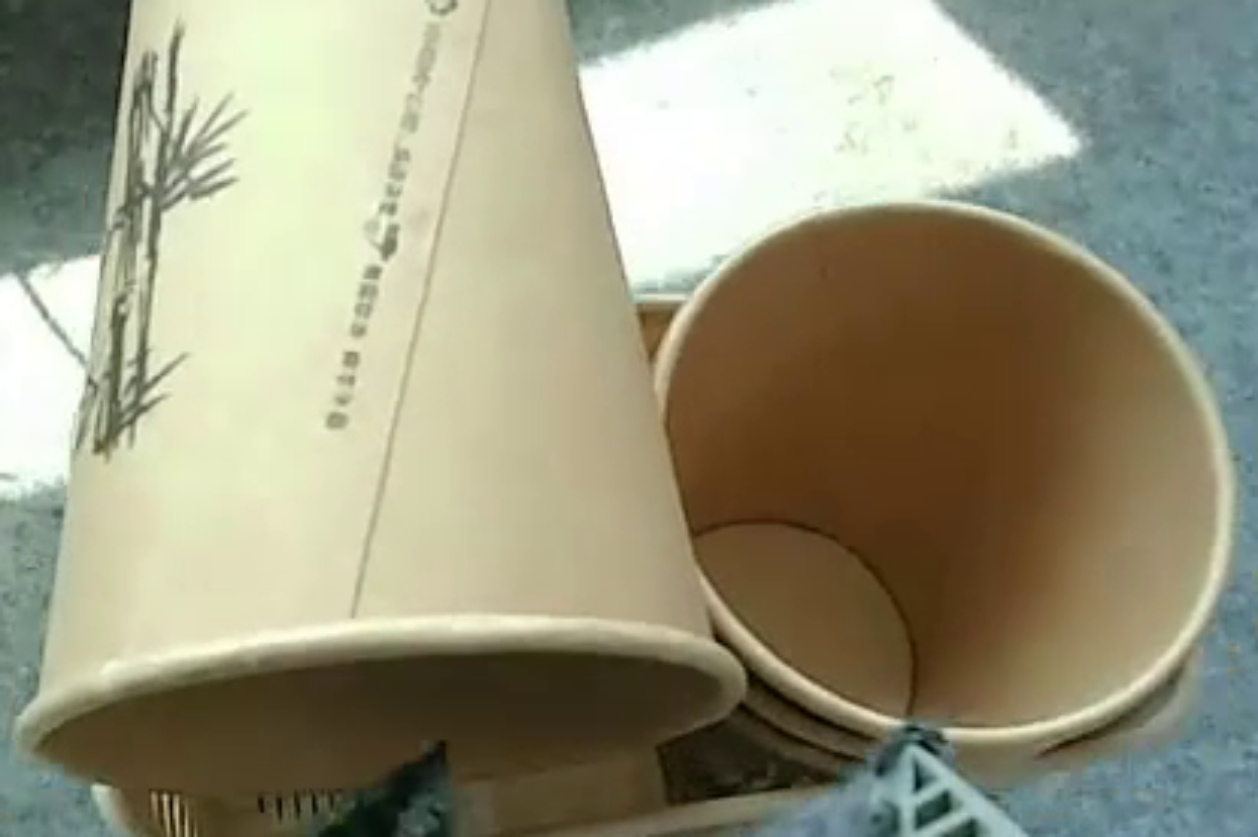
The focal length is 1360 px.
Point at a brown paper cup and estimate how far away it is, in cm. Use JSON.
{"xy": [956, 471], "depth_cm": 22.6}
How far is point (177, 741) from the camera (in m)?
0.158
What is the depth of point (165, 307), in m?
0.139
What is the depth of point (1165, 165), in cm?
43.9
